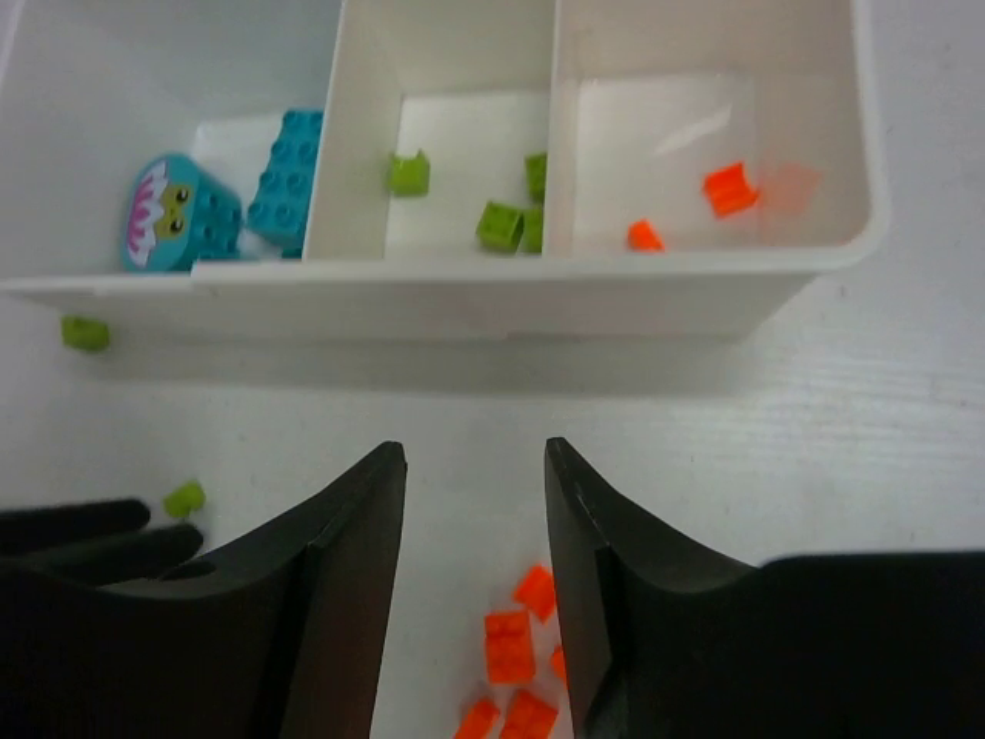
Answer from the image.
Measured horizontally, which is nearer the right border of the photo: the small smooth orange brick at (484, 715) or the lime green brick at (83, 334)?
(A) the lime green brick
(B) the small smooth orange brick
(B) the small smooth orange brick

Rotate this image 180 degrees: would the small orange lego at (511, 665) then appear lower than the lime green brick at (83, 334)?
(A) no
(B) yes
(A) no

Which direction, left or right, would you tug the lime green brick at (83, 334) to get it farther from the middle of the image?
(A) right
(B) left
(B) left

